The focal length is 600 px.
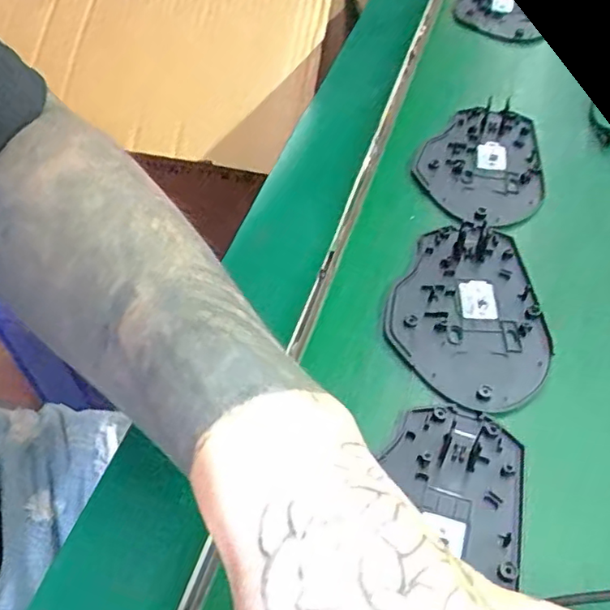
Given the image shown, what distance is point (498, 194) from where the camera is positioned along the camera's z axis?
0.36 metres

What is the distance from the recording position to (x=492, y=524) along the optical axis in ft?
0.76

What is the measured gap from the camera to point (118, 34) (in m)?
0.60

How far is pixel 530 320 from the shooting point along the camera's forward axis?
293 millimetres

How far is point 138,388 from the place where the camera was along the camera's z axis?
187 mm

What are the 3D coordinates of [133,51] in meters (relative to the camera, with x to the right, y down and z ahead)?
(-0.170, -0.251, 0.597)

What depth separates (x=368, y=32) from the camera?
0.46m

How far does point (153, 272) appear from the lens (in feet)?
0.66

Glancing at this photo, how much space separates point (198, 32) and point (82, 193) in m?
0.41

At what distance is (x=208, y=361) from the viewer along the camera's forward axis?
0.565ft

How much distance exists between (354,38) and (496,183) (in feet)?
0.61

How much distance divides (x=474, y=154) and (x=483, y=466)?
215mm

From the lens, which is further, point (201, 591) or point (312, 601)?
point (201, 591)

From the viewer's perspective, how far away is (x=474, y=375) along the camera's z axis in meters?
0.27

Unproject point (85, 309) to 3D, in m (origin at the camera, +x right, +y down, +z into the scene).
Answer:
(-0.075, 0.002, 0.206)

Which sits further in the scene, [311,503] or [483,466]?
[483,466]

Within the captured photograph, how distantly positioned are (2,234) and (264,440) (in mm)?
142

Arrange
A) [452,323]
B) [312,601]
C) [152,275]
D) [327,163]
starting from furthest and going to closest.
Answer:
[327,163]
[452,323]
[152,275]
[312,601]

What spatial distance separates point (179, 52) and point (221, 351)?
1.623ft

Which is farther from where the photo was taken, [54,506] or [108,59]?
[108,59]

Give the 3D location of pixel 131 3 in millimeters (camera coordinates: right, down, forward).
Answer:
(-166, -288, 577)

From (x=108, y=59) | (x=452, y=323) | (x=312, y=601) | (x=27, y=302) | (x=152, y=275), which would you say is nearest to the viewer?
(x=312, y=601)

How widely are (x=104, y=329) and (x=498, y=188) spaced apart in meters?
0.26
